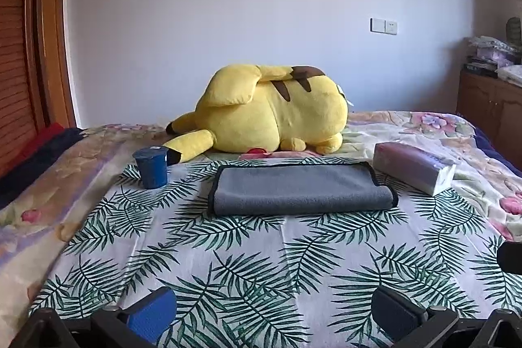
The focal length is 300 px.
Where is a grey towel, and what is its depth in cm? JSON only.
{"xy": [276, 189], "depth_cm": 49.7}
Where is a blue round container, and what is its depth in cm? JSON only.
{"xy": [151, 158], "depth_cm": 50.9}
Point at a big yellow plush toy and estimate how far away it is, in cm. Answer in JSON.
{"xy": [269, 109], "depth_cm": 71.1}
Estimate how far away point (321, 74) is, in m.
0.74
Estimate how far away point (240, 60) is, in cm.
156.1
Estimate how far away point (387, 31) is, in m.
1.48
